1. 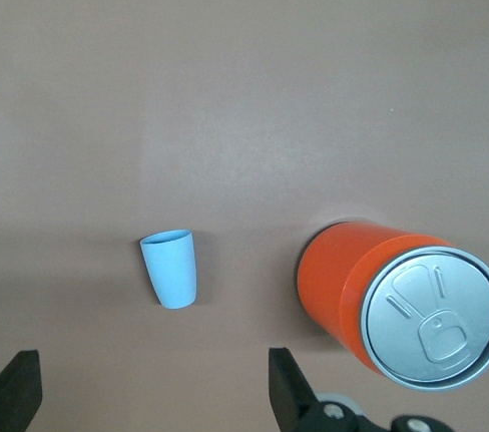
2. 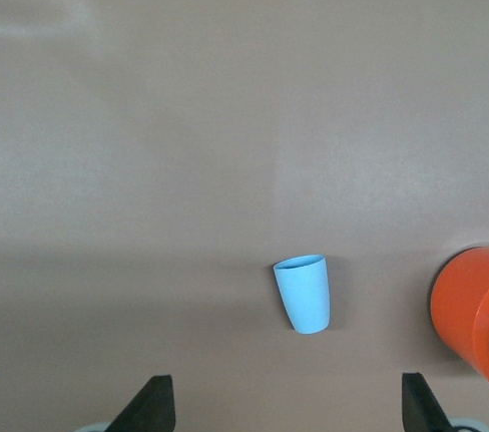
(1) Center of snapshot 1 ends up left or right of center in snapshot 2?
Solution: Right
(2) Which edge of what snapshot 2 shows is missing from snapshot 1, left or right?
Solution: Left
